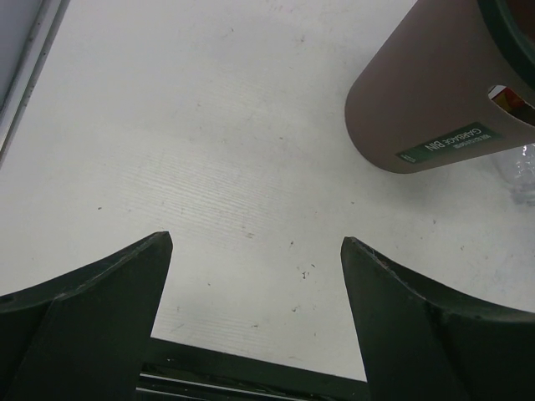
In the approach direction, what's the distance between the fingertips and the green label seen at <441, 142>? (Unit: cm)
Answer:
16.7 centimeters.
How far ahead of the fingertips is the bin seen at <426, 91>, measured along the gripper's pointing direction? (Unit: cm)
Answer:
17.6 centimeters.
L/R offset to the bin seen at <426, 91> from the tips? (Unit: cm)
Answer:
Right: 14.2 centimeters.
How far left or right of the fingertips is the green label seen at <441, 142>? (Unit: cm)
Answer:
Right: 17.2 centimeters.
